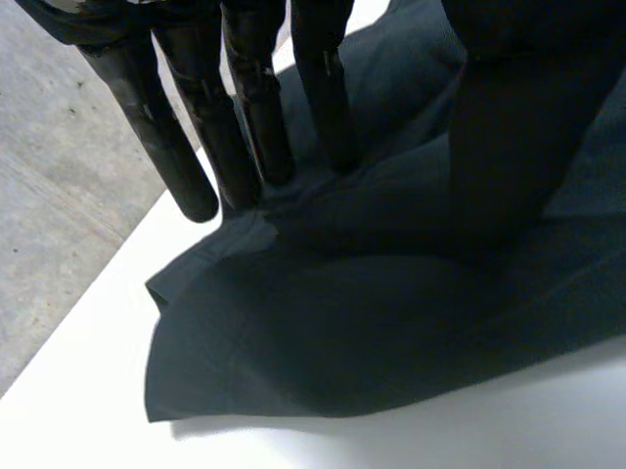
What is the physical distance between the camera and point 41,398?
0.361m

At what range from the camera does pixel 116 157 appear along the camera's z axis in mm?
522

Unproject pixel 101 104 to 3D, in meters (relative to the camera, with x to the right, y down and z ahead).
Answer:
(-0.288, -0.182, 0.516)

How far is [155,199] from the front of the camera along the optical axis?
551 millimetres

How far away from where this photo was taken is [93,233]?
0.491m

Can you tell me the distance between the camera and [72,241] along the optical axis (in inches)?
18.64

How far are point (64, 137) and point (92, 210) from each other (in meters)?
0.097

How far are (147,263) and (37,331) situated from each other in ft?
0.506

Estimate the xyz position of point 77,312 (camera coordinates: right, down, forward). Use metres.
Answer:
(-0.277, 0.087, 0.446)

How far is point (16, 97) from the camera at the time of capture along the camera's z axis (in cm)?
45.1

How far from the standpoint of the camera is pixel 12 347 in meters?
0.421

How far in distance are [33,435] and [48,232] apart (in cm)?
23.3

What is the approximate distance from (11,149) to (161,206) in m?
0.175

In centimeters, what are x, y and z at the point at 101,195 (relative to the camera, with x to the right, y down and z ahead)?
(-28.0, -5.5, 50.3)

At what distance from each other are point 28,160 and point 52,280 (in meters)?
0.146

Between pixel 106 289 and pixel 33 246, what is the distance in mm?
100

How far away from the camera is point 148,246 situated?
0.458m

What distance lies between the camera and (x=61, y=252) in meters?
0.464
